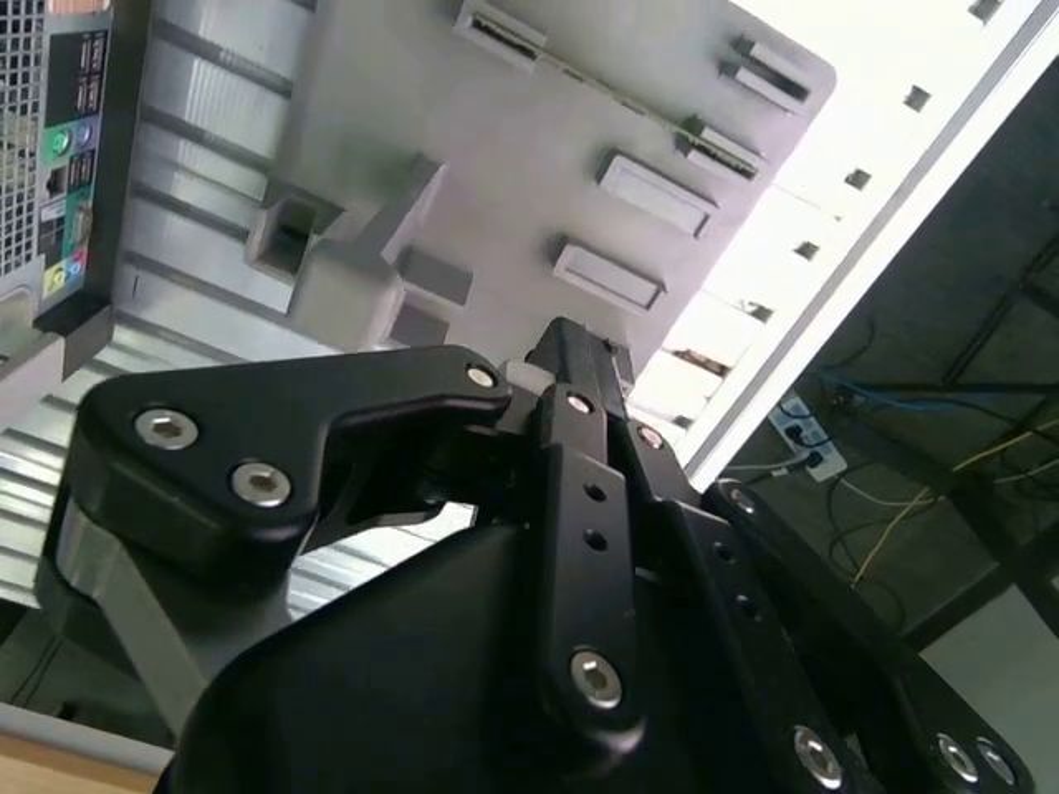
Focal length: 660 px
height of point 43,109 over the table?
Measured up from the table, point 43,109 is at 2.2 inches.
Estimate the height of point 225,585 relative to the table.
Relative to the table, the height of point 225,585 is 10.7 inches.
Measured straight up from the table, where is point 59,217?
Relative to the table, the height of point 59,217 is 1.7 inches.
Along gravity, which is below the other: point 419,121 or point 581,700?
The one that's lower is point 419,121.
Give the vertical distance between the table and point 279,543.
Point 279,543 is 10.7 inches above the table.
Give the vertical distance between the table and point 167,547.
Relative to the table, the height of point 167,547 is 10.7 inches.
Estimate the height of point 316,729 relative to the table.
Point 316,729 is 11.4 inches above the table.
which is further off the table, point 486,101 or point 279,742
Of point 486,101 and point 279,742, point 279,742 is higher.
